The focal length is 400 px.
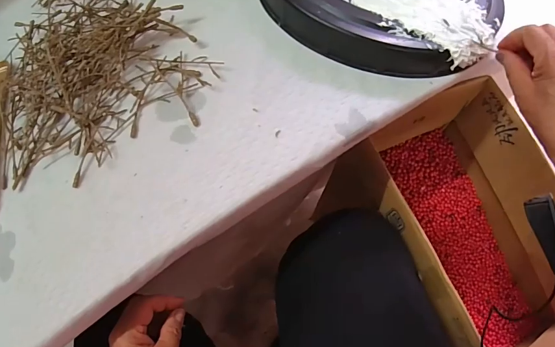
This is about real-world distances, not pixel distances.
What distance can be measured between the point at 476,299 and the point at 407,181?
0.851ft

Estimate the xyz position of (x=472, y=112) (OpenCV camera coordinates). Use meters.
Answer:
(0.327, -0.115, 0.623)

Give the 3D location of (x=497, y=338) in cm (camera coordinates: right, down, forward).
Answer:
(39.8, 29.2, 60.0)

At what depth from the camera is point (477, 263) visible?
2.194ft

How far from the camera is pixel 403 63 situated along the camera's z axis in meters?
0.362

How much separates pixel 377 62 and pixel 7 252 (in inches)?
15.03

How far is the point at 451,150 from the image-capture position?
0.704 m

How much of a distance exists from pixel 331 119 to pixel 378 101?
0.167ft

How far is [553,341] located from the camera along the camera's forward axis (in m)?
0.468

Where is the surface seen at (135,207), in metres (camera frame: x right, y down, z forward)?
(-0.116, 0.024, 0.309)

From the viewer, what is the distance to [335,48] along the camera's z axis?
374 millimetres

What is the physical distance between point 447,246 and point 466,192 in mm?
110

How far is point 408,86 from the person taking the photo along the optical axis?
374 mm

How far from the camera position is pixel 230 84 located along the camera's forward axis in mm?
360

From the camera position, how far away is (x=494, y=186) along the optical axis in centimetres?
61.4

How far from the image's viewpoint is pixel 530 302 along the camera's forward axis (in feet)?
1.930
